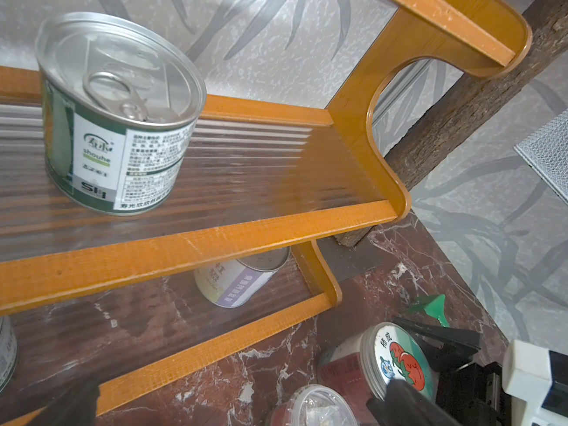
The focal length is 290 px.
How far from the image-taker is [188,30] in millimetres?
404

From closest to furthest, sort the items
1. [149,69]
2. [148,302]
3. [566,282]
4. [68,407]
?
[68,407] < [149,69] < [148,302] < [566,282]

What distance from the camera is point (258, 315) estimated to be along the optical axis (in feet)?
1.094

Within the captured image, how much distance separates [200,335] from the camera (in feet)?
0.959

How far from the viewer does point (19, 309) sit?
10.7 centimetres

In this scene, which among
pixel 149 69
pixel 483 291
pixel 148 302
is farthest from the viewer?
pixel 483 291

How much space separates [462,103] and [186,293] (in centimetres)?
36.1

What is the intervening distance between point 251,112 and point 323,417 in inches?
10.52

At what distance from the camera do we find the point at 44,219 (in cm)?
13.2

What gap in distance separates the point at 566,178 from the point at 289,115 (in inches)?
18.51

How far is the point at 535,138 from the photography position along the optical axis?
1.796ft

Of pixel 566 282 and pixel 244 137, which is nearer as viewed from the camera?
pixel 244 137

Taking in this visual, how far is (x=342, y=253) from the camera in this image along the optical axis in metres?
0.502

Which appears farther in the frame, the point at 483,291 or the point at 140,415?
the point at 483,291

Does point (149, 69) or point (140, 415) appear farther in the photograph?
point (140, 415)

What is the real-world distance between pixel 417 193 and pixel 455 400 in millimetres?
552

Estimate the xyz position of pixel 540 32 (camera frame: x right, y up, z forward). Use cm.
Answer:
(22.9, 15.3, 31.8)

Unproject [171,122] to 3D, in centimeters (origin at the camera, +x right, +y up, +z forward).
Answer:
(-5.2, 3.9, 13.0)

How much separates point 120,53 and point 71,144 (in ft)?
0.162

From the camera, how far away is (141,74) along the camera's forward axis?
138mm

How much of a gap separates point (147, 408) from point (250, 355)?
11.6 centimetres

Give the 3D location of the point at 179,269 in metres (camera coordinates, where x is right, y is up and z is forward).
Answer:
(-0.059, -0.030, 0.155)

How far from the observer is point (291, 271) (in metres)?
0.413
